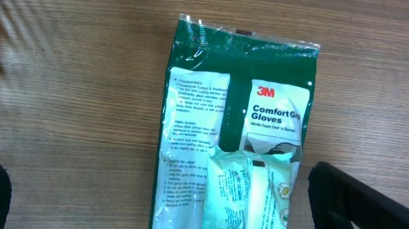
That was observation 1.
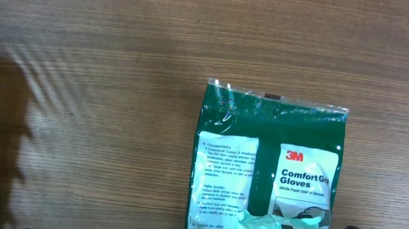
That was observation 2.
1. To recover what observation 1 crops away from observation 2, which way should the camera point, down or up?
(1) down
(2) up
2
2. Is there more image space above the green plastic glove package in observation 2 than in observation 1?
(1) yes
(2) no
1
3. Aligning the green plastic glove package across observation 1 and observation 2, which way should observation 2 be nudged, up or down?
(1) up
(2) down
1
